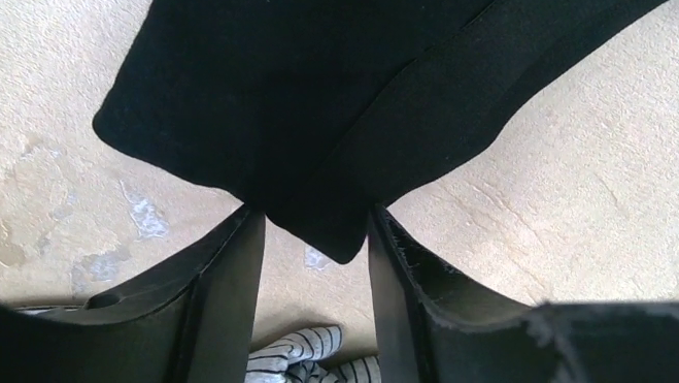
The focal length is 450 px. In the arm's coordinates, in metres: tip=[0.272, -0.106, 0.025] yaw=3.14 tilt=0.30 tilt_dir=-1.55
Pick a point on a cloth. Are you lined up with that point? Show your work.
Cloth: pixel (284, 361)
Where the gripper would land: (316, 194)
Offset right in the picture ≈ -0.014 m
Offset up in the picture ≈ -0.078 m
Picture right, in the arm's axes = (cos(yaw), sin(yaw)) = (cos(3.14), sin(3.14)) = (-1.000, 0.002)
Picture up, in the arm's axes = (-sin(yaw), cos(yaw)) = (-0.002, -1.000)
Move = offset right · picture right + offset up · picture up = -0.014 · (-1.000, 0.002) + (-0.078) · (-0.002, -1.000) = (0.014, 0.078) m
New position = tip + move = (0.272, -0.106) + (0.014, 0.078) = (0.286, -0.028) m
Distance to move = √(0.014² + 0.078²) = 0.079 m
Lined up (within 0.02 m)? 0.079 ≥ 0.02, so no
